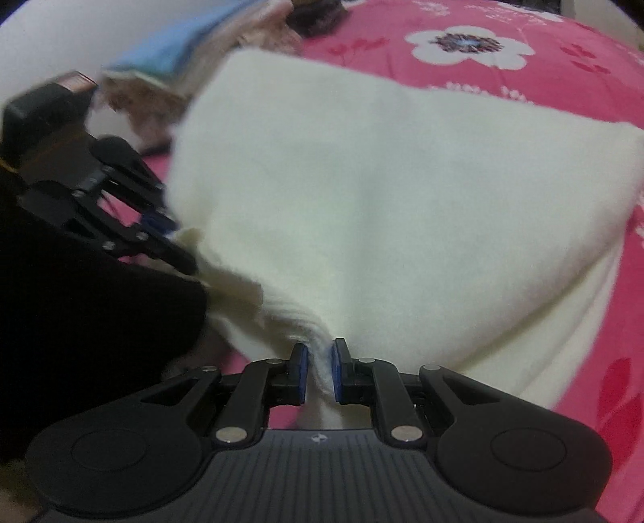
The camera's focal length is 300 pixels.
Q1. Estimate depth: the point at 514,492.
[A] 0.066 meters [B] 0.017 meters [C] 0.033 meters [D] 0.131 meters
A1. C

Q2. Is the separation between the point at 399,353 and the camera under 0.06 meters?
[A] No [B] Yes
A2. A

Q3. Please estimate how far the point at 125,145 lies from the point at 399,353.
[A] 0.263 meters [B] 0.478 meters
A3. A

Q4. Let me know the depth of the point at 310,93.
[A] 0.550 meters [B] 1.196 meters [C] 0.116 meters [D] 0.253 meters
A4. D

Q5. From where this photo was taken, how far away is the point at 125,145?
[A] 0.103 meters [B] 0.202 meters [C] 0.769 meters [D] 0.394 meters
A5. B

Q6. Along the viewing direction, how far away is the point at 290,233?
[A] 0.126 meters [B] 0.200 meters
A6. B

